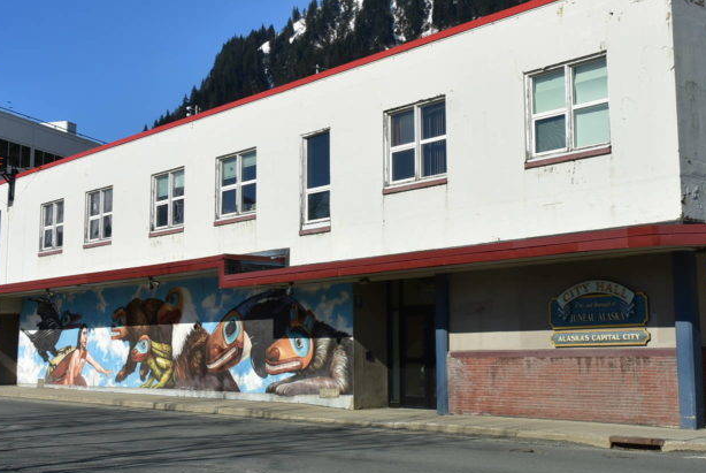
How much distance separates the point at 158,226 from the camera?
27.7 metres

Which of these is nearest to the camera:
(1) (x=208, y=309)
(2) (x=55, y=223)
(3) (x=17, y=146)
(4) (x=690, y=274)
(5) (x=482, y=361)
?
(4) (x=690, y=274)

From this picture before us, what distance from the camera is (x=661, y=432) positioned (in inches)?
573

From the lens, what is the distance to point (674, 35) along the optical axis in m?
15.4

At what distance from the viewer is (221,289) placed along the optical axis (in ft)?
81.4

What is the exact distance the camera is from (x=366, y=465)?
12.2m

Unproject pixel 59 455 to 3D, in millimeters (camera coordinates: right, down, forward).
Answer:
(-3924, 2920, 13739)

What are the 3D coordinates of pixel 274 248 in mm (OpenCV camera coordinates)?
(-1813, 261, 23287)

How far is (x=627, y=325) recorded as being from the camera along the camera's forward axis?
52.2 ft

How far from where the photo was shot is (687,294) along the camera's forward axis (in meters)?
15.0

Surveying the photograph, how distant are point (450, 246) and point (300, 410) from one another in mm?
4678

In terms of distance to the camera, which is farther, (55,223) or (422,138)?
(55,223)

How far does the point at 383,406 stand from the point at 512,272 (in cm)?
491

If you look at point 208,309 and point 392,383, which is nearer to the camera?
point 392,383

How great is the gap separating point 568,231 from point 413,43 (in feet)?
18.2

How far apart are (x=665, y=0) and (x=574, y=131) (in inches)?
105

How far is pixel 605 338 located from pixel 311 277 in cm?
639

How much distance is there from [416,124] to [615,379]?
6710 millimetres

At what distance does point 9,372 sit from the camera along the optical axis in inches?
1428

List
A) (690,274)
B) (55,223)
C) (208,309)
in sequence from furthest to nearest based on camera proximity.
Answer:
(55,223), (208,309), (690,274)

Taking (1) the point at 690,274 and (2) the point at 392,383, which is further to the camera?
(2) the point at 392,383

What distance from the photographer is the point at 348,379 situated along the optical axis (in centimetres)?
2082

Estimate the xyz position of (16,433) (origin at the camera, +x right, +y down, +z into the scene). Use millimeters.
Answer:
(-5619, 3285, 17206)
